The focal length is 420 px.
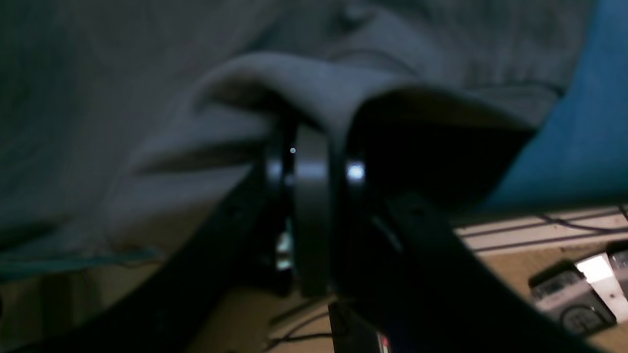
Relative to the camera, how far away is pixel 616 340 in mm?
706

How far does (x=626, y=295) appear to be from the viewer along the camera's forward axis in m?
0.680

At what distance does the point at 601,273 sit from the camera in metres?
0.695

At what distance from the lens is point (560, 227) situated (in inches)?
28.63

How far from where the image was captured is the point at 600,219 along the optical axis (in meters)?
0.691

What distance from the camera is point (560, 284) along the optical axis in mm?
722
